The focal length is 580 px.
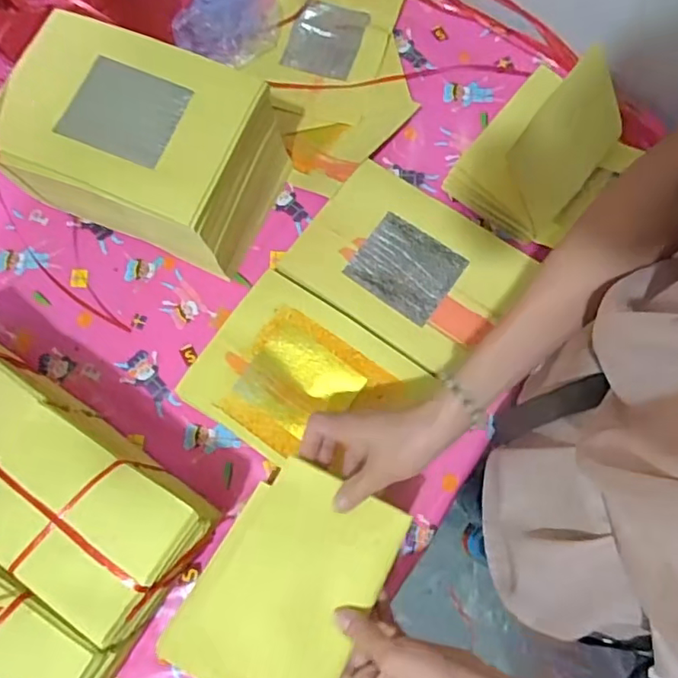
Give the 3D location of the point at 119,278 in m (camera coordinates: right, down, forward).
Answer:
(-0.244, -0.068, 0.642)

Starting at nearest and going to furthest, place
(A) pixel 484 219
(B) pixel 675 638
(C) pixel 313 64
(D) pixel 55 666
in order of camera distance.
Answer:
(B) pixel 675 638, (D) pixel 55 666, (A) pixel 484 219, (C) pixel 313 64

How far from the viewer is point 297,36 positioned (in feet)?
2.354

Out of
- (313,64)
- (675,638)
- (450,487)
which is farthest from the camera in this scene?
(313,64)

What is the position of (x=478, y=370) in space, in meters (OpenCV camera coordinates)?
(0.099, 0.022, 0.409)

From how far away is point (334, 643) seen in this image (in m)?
0.435

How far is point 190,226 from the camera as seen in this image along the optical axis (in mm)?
522

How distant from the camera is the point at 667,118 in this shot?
665 mm

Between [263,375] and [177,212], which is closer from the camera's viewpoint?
[177,212]

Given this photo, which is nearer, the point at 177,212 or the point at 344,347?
the point at 177,212

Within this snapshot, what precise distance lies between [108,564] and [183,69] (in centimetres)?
44.1

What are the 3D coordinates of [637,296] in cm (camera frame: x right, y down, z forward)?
(18.0, -2.6, 34.7)

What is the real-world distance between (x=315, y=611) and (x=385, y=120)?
520 mm

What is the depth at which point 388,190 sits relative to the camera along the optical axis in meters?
0.630

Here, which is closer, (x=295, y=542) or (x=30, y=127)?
(x=295, y=542)

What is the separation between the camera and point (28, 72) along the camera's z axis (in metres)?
0.529

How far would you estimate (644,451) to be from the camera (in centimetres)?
28.3

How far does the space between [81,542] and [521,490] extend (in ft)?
1.138

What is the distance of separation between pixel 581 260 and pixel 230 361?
343mm

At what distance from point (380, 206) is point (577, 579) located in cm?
40.1

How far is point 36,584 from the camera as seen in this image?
1.463 feet

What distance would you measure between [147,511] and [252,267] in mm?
297

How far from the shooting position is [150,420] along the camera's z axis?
60.1 cm
